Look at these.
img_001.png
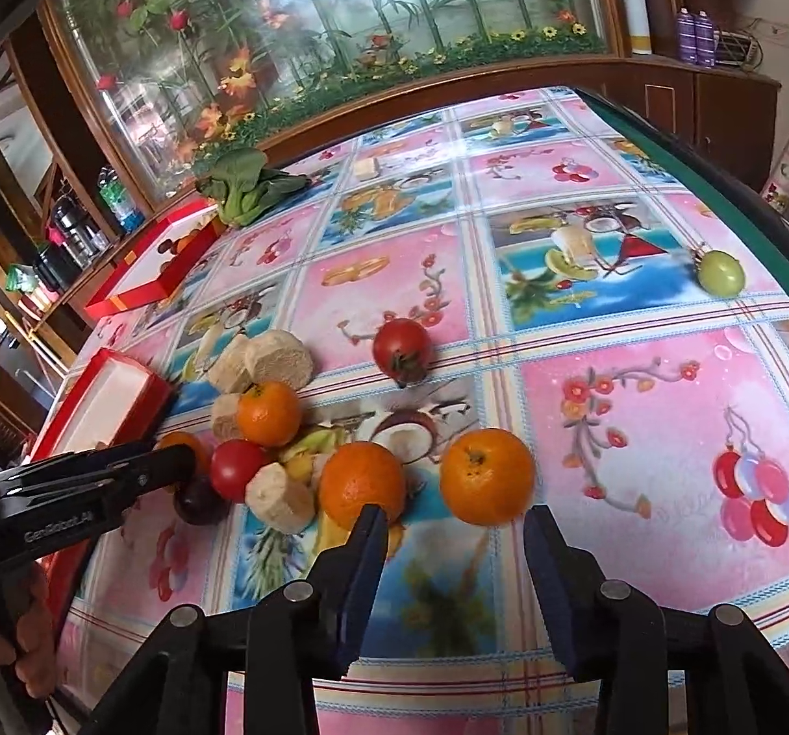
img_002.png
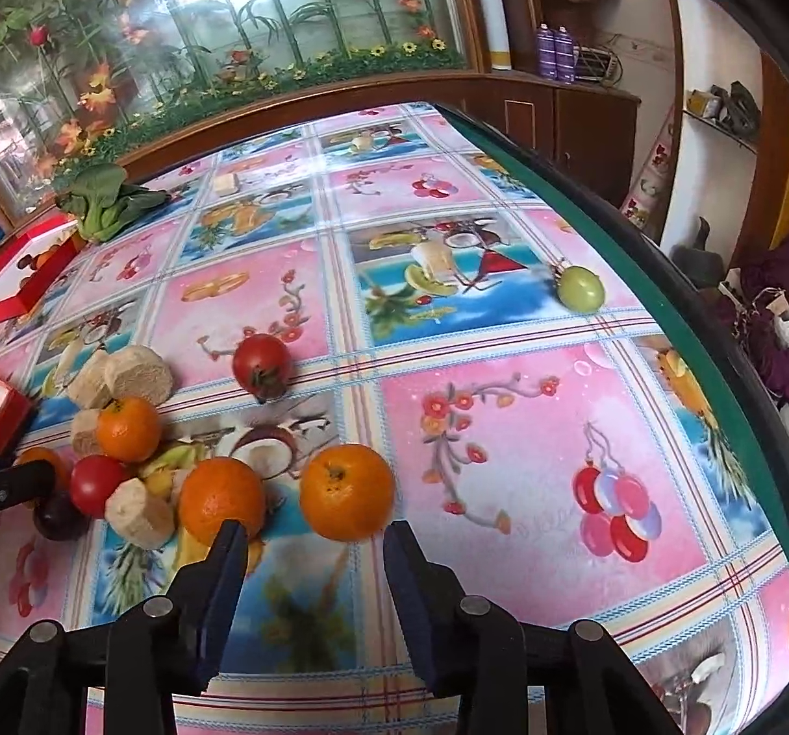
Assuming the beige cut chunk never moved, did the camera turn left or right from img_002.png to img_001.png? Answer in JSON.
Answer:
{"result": "left"}
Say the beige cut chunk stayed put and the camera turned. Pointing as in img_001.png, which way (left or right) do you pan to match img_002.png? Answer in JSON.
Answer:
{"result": "right"}
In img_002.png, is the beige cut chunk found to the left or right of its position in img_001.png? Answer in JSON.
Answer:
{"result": "left"}
